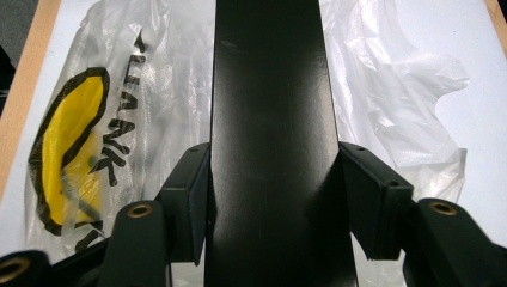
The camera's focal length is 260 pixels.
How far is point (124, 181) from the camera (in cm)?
17.8
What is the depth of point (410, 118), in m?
0.225
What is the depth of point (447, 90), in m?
0.218
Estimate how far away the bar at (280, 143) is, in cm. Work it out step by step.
Physical size ≈ 4.3 cm
Endpoints: (212, 143), (336, 143)
Size in pixels = 336 − 212 = 124 px
Depth = focal length × physical size ÷ size in pixels = 260 × 4.3 ÷ 124 = 9.0 cm
